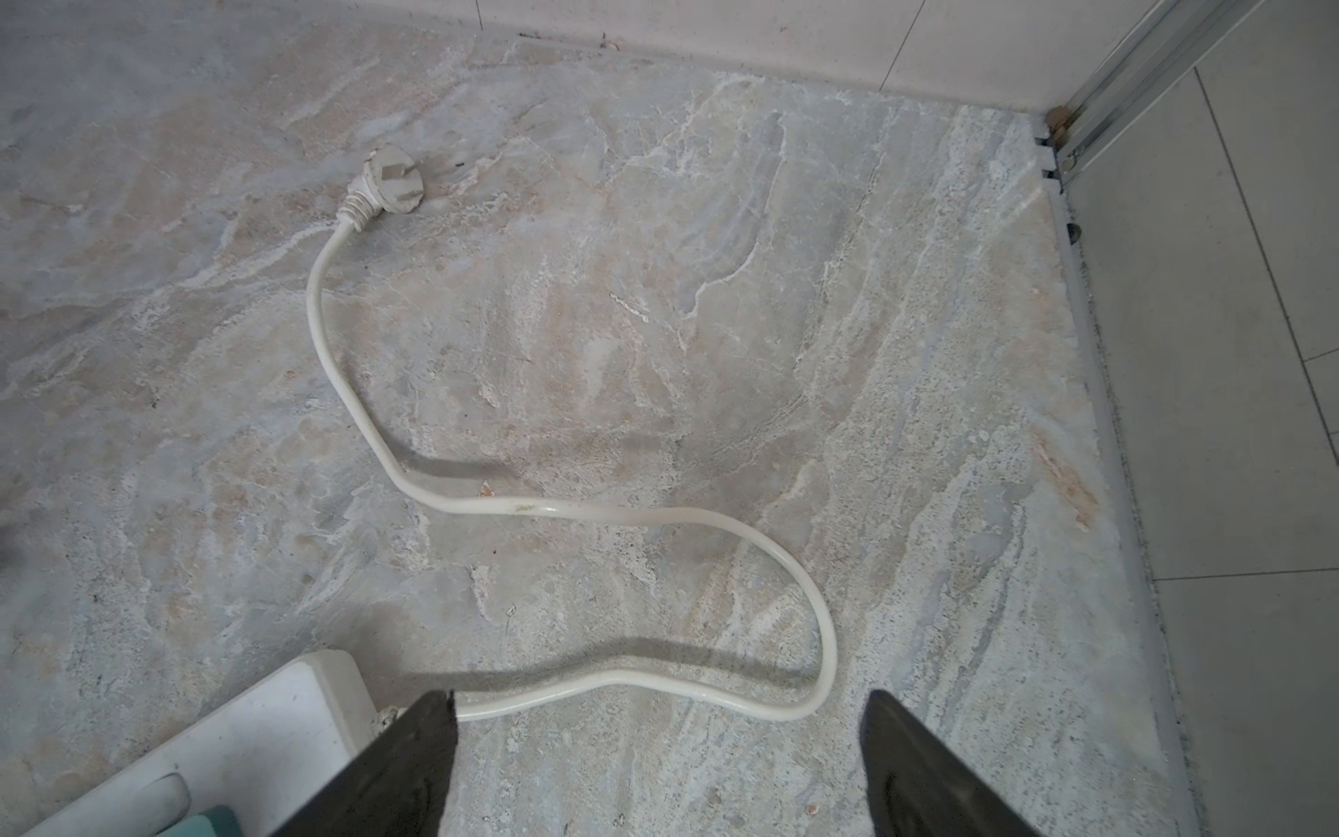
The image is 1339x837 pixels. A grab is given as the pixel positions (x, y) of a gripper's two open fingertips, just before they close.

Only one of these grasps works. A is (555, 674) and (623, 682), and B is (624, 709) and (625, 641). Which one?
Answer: B

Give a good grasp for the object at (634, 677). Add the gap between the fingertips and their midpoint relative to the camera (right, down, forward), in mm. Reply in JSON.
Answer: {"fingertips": [[588, 640], [590, 719]], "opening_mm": 31, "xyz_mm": [-27, 99, 213]}

